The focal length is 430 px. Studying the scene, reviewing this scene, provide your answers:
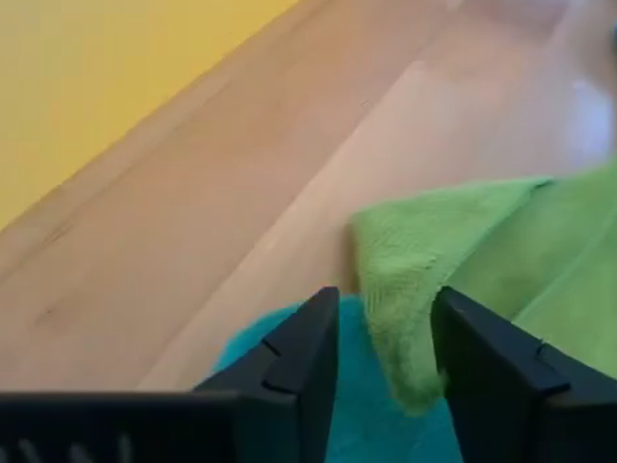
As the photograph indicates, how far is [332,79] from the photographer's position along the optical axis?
0.180 meters

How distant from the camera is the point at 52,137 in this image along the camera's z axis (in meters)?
0.142

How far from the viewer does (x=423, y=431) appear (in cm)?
11.9

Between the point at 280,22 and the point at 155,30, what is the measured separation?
51 mm

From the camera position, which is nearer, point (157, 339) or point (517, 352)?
point (517, 352)

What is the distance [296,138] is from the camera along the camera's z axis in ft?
0.537

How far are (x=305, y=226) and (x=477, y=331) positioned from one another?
0.082 m

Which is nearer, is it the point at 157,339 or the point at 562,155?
the point at 157,339

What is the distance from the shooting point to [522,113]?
0.645 ft

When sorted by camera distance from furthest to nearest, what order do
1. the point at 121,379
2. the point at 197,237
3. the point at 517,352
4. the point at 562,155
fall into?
the point at 562,155, the point at 197,237, the point at 121,379, the point at 517,352

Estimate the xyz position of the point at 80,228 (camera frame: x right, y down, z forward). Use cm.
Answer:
(-6.8, -0.1, 13.4)

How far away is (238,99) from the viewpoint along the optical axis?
0.165 meters

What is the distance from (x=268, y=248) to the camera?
143 millimetres

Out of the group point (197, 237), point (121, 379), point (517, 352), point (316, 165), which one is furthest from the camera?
point (316, 165)

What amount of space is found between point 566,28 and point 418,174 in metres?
0.153

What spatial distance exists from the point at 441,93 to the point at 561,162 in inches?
2.51

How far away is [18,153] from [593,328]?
0.612ft

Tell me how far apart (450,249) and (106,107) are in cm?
12.1

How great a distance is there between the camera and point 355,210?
156 millimetres

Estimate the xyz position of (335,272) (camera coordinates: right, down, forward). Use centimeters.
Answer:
(0.9, 1.4, 14.5)

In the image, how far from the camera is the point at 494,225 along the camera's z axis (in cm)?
13.1

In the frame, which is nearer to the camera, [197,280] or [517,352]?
[517,352]

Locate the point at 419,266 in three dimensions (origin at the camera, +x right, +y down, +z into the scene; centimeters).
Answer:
(3.2, 1.0, 12.3)
